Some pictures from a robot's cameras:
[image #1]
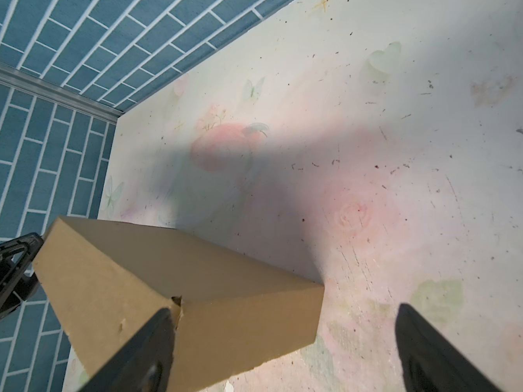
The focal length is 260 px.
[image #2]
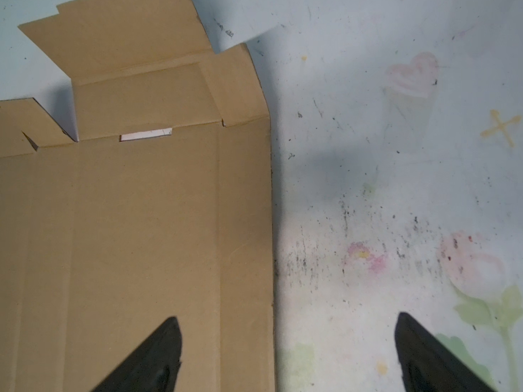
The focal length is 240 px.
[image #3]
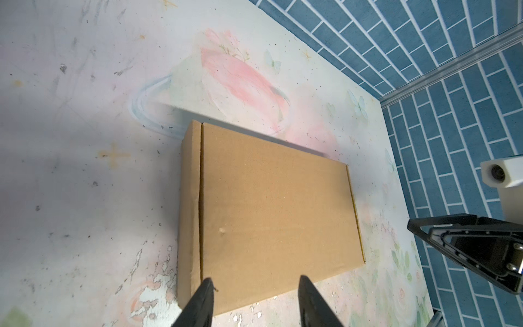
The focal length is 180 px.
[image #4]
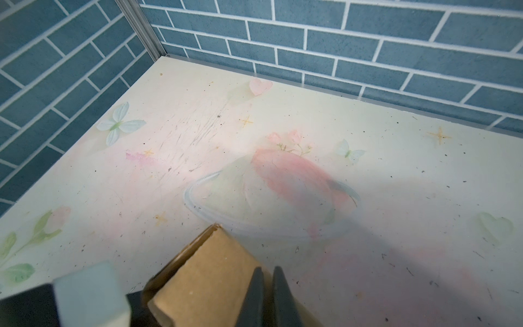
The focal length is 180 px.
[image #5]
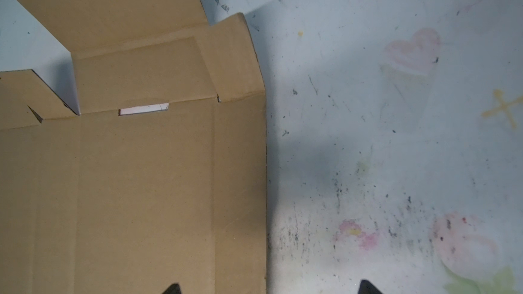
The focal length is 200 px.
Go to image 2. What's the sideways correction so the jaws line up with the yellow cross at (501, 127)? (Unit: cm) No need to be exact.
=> Taken left-right from the claw, the yellow cross at (501, 127) is located 15 centimeters to the right.
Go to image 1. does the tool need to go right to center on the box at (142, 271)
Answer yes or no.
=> no
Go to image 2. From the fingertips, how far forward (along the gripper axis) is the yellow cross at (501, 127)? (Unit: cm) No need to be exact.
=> The gripper's remaining advance to be level with the yellow cross at (501, 127) is 10 centimeters.
